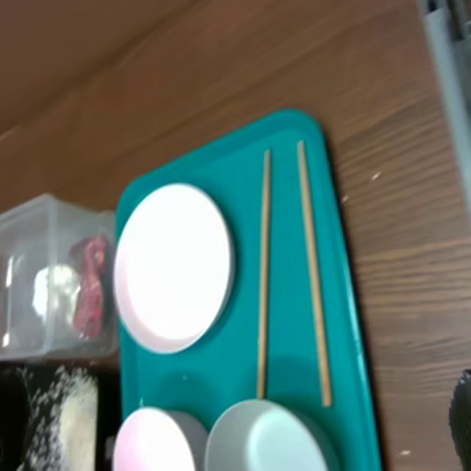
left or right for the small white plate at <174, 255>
Easy: left.

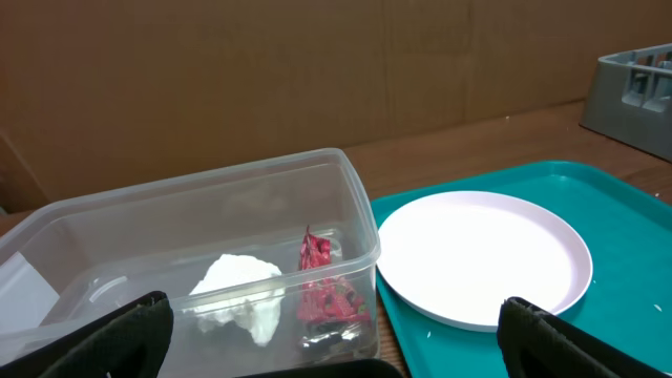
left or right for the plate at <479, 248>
Easy: right.

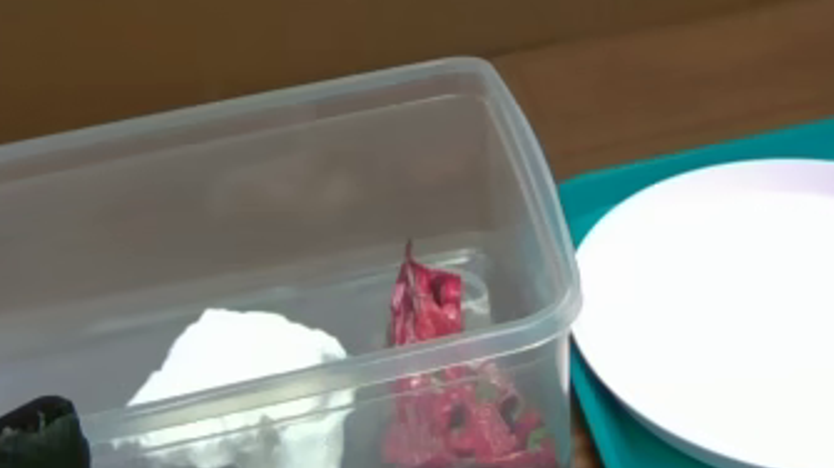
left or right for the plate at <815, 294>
Easy: right.

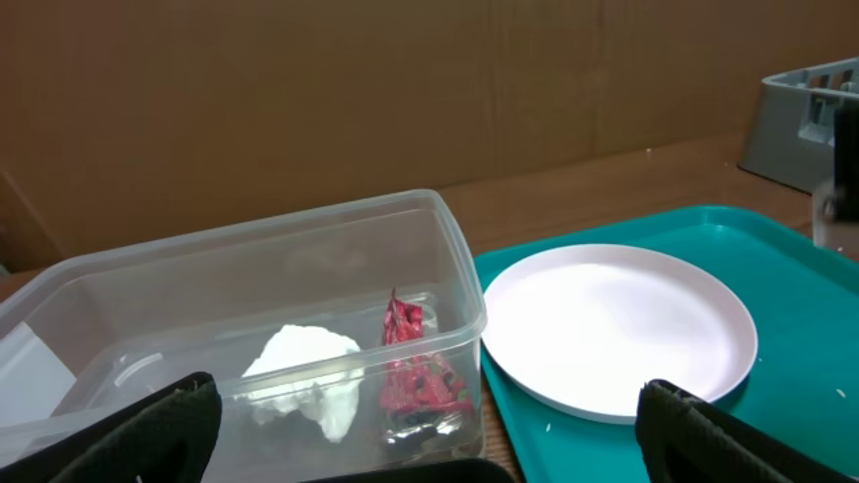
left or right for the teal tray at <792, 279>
Easy: right.

